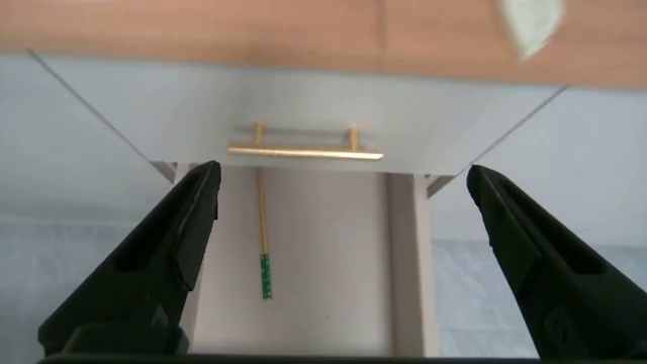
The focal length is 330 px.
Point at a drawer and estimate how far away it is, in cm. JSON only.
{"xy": [185, 107], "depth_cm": 28.8}
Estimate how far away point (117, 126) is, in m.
0.32
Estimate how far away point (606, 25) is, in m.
0.25
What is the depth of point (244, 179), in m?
0.61
